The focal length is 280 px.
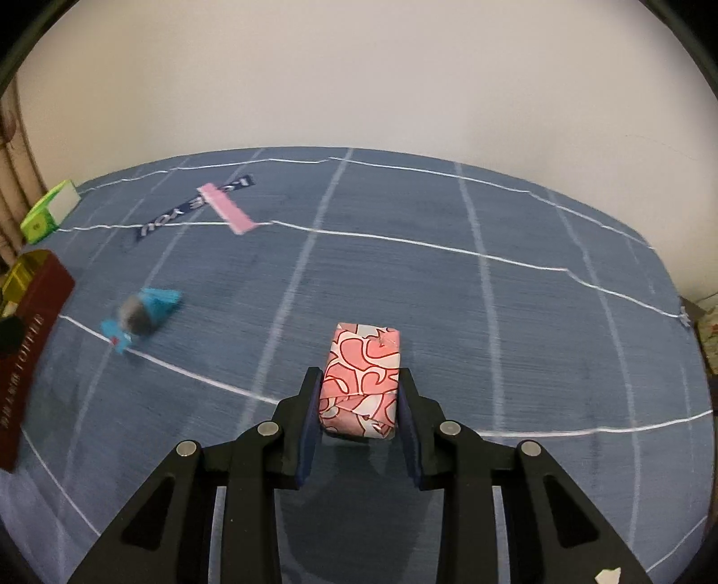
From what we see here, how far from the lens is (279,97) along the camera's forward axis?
25.9cm

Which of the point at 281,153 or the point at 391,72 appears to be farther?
the point at 281,153

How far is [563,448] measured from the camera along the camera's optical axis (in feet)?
0.347

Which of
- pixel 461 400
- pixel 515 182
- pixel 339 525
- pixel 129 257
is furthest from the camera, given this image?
pixel 515 182

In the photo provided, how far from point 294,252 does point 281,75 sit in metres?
0.248

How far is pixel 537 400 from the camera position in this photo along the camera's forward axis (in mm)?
125

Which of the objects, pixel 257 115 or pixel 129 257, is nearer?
pixel 129 257

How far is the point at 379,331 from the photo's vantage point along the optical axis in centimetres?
12.0

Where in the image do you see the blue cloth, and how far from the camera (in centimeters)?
(493,314), 15.9 centimeters

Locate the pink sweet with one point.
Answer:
(365, 377)

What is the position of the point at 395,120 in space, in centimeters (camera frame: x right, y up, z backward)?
(4.3, 21.3, -26.5)

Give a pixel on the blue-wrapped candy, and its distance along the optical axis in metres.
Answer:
(138, 316), 0.126 metres

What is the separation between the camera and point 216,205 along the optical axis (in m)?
0.229

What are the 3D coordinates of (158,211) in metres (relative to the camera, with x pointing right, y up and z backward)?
(-0.220, 0.103, -0.233)

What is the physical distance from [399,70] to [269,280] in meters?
0.264

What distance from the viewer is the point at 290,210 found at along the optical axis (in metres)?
0.218

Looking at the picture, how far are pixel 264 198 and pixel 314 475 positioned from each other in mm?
225

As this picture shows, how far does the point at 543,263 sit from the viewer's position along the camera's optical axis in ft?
0.616

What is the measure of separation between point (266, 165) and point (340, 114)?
106mm

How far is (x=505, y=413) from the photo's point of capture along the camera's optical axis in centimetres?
12.2
